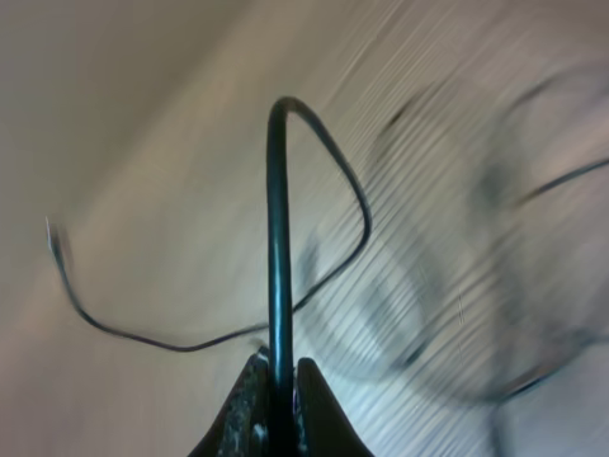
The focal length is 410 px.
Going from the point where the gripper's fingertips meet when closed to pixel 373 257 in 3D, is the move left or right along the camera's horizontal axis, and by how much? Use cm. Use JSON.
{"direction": "right", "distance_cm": 6.8}

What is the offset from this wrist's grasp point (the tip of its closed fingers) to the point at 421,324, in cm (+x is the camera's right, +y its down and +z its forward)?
(10.8, 5.1, 27.7)

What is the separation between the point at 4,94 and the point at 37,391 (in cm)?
32.0

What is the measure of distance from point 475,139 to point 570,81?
0.097 meters

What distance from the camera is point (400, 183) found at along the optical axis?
39.9 centimetres

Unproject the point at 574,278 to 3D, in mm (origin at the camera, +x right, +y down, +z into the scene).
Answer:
(227, 42, 351)

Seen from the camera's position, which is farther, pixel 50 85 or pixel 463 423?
pixel 50 85

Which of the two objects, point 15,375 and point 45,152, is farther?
point 15,375

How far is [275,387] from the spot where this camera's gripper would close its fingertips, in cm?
1.7

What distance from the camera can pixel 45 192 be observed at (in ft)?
1.461

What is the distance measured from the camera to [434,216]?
1.266 ft

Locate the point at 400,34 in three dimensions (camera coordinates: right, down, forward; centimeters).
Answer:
(9.9, -20.0, 42.6)

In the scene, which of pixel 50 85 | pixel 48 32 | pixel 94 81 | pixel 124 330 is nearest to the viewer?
pixel 48 32

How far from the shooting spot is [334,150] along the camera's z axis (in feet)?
1.379

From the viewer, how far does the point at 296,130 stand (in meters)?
0.434

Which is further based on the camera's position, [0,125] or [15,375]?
[15,375]

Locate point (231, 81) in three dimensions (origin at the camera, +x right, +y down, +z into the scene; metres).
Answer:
(-0.083, -0.166, 0.463)

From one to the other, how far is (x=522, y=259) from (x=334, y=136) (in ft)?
0.685

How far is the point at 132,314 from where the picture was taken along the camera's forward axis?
440mm

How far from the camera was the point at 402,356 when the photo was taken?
1.217ft

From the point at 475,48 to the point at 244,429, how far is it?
1.434 feet

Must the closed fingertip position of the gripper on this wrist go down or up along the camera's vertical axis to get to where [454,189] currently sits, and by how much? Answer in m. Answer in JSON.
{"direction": "up", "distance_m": 0.070}

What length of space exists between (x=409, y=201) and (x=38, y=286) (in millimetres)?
433

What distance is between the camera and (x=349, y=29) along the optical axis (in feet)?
1.444

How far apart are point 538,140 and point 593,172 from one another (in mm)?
52

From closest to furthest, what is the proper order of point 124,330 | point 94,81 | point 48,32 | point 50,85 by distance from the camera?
point 48,32 < point 50,85 < point 94,81 < point 124,330

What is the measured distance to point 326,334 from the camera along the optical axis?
0.390 m
